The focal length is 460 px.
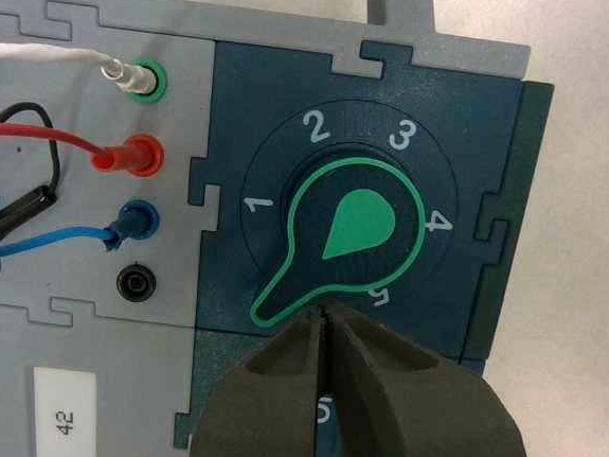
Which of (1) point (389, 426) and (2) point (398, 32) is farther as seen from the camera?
(2) point (398, 32)

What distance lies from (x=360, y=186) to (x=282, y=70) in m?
0.046

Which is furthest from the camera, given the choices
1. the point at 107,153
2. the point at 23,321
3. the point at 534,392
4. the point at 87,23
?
the point at 534,392

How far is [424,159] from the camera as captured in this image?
154 millimetres

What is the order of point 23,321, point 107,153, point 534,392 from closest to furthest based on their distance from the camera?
1. point 107,153
2. point 23,321
3. point 534,392

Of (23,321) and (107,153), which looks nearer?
(107,153)

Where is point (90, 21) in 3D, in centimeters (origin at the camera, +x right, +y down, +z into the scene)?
(-6.7, -6.5, 14.3)

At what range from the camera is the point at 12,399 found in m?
0.173

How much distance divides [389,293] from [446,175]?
45 millimetres

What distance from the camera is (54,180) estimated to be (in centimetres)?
14.9

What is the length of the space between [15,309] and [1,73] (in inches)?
3.25

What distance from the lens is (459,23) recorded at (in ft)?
0.745

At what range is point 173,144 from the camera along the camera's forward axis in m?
0.152

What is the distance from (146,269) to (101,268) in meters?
0.017

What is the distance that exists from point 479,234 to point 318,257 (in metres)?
0.060

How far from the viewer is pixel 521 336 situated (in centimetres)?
26.6

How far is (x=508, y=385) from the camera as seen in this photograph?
0.273 metres

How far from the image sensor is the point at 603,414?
27.9 centimetres

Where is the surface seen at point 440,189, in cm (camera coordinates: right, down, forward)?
(4.6, -1.3, 15.6)

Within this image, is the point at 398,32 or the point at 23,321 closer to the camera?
the point at 398,32

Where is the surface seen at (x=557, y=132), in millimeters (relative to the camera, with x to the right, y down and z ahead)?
(130, -50, 240)

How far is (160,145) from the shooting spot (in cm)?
15.1

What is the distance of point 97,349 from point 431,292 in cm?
12.5
